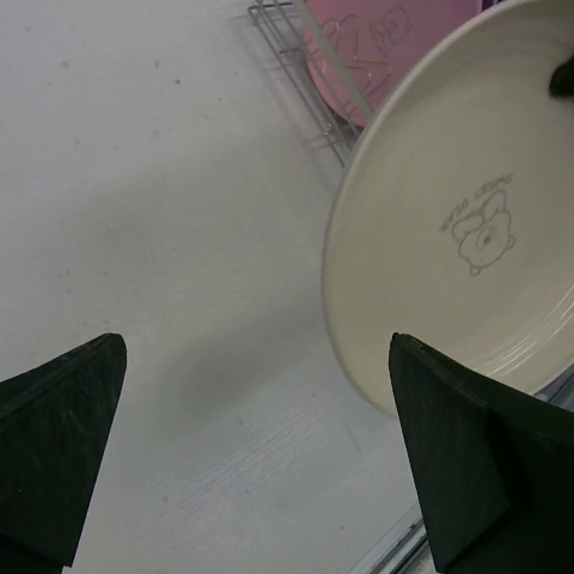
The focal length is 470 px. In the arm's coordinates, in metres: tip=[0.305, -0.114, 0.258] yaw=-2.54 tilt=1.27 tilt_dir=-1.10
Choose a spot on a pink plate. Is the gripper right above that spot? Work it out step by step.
Pink plate: pixel (390, 36)
Spot straight below the gripper: (144, 418)
Error right in the image ≈ 0.195 m
Error up in the image ≈ 0.377 m
Image right, in the arm's axes = (cos(yaw), sin(yaw)) = (cos(-2.54), sin(-2.54)) = (-0.824, -0.566)
Image up, in the arm's axes = (-sin(yaw), cos(yaw)) = (0.566, -0.824)
Move = error right × image right + error up × image up = 0.195 × (-0.824, -0.566) + 0.377 × (0.566, -0.824) = (0.053, -0.421) m
Goal = tip + move = (0.305, -0.114) + (0.053, -0.421) = (0.358, -0.535) m
Distance to move = √(0.053² + (-0.421)²) = 0.424 m
Lined up (within 0.02 m)? 0.424 ≥ 0.02, so no
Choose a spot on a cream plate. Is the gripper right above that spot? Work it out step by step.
Cream plate: pixel (486, 215)
Spot straight below the gripper: (144, 418)
Error right in the image ≈ 0.119 m
Error up in the image ≈ 0.076 m
Image right, in the arm's axes = (cos(yaw), sin(yaw)) = (cos(-2.54), sin(-2.54)) = (-0.824, -0.566)
Image up, in the arm's axes = (-sin(yaw), cos(yaw)) = (0.566, -0.824)
Move = error right × image right + error up × image up = 0.119 × (-0.824, -0.566) + 0.076 × (0.566, -0.824) = (-0.055, -0.130) m
Goal = tip + move = (0.305, -0.114) + (-0.055, -0.130) = (0.250, -0.244) m
Distance to move = √((-0.055)² + (-0.130)²) = 0.141 m
Lined up (within 0.02 m)? 0.141 ≥ 0.02, so no
